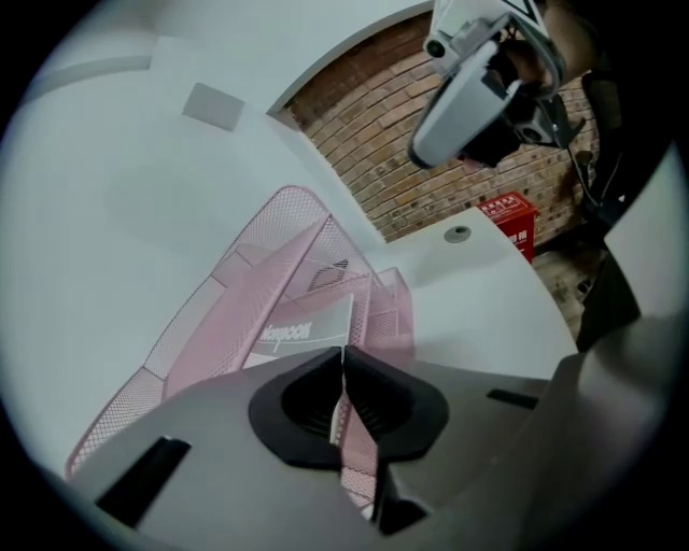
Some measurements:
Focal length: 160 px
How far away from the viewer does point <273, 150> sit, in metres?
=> Around 0.506 metres.
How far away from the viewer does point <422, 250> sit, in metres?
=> Around 0.375 metres.
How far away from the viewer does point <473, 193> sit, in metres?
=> Around 0.602 metres.
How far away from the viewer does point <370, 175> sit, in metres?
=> Around 0.682 metres.
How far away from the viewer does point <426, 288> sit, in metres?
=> Around 0.292 metres.
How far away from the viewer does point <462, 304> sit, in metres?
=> Around 0.226 metres.
